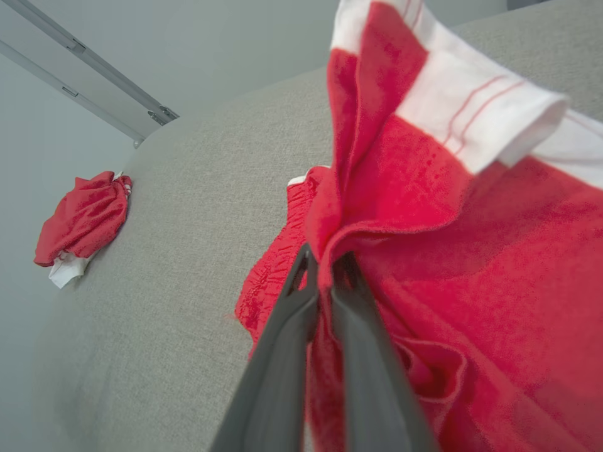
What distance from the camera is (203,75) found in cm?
84.2

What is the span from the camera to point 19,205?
2.482 ft

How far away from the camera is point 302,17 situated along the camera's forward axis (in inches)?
23.61

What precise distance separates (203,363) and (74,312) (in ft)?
0.969

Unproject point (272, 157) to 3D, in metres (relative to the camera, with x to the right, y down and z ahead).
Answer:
(-0.027, -0.064, 0.291)

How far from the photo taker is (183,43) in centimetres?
75.4

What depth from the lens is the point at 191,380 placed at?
0.759 feet

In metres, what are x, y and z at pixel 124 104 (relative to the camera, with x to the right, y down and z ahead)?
(-0.549, -0.377, 0.970)

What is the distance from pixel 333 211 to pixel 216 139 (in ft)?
1.060

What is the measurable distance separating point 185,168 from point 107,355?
0.222 meters

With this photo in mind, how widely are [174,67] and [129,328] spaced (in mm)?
775

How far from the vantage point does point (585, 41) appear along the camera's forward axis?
6.85 inches

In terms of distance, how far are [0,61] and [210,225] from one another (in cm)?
86.4

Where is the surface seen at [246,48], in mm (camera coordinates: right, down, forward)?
(-126, -410, 714)

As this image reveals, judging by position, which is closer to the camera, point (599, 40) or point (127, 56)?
point (599, 40)

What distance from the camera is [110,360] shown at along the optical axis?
313mm

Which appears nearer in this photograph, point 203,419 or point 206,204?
point 203,419

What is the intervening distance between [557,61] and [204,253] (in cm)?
29.4

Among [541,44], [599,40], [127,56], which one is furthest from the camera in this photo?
[127,56]

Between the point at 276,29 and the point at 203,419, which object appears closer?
the point at 203,419

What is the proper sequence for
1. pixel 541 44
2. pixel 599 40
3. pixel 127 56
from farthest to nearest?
pixel 127 56 → pixel 541 44 → pixel 599 40

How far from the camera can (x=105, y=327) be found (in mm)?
343

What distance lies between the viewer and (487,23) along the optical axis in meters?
0.232
